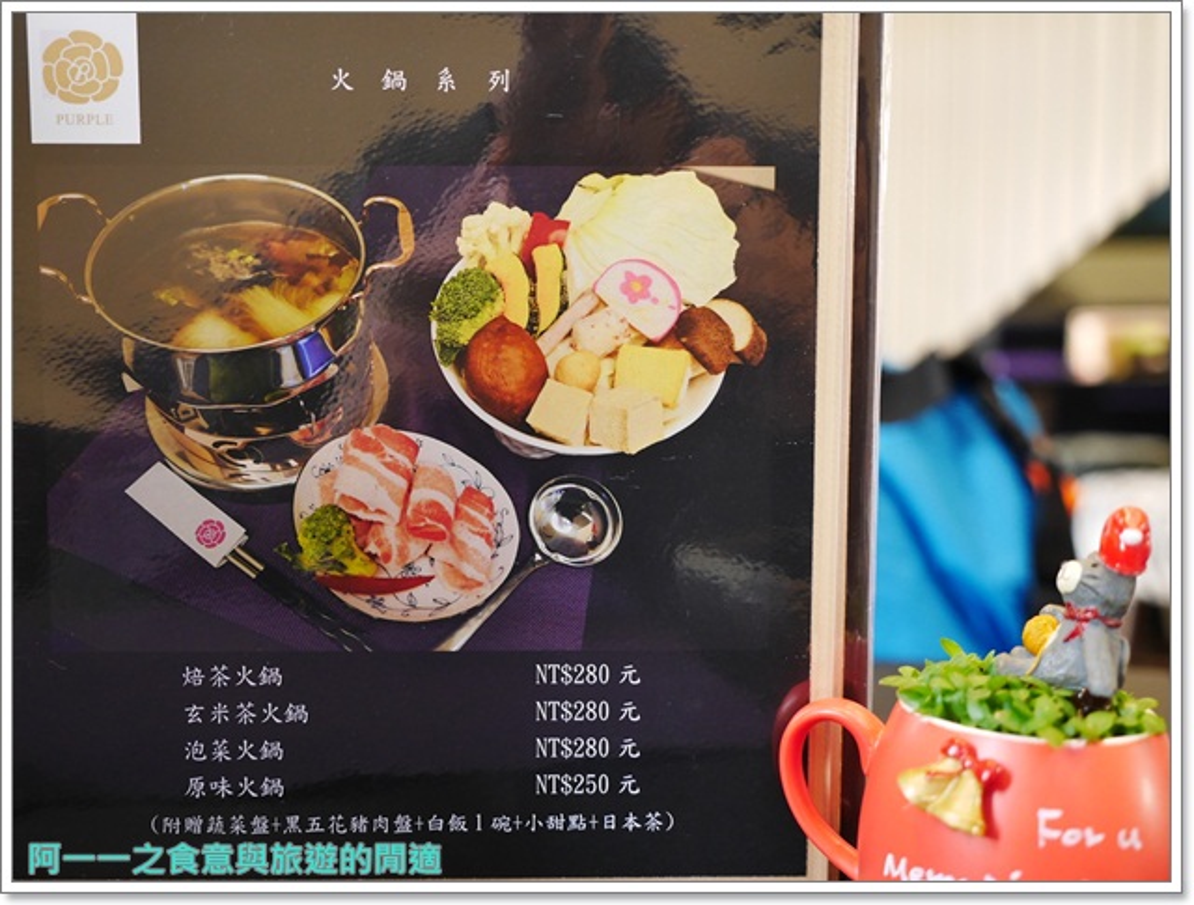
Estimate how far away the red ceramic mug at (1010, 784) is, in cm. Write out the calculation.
Opposite edges: (781, 789), (1170, 789)
Physical size ≈ 10.9 cm
Apparent size = 1170 - 781 = 389 px
Focal length ≈ 1460 px
Depth = focal length · physical size / apparent size = 1460 · 10.9 / 389 = 40.9 cm
